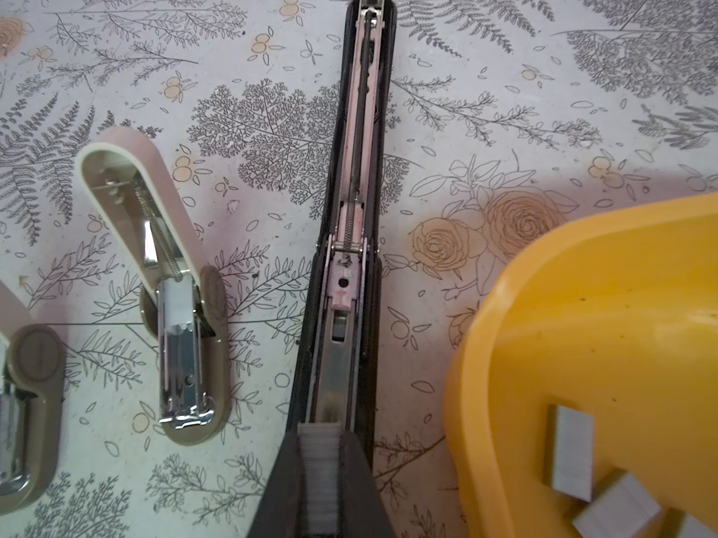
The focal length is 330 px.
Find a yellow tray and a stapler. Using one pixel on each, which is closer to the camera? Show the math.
Yellow tray: at (635, 321), depth ≈ 13.5 cm
Stapler: at (120, 167), depth ≈ 10.3 cm
Depths: 10.3 < 13.5
Closer to the camera: stapler
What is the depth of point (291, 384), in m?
0.14
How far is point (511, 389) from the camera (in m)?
0.13
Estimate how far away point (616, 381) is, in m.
0.13
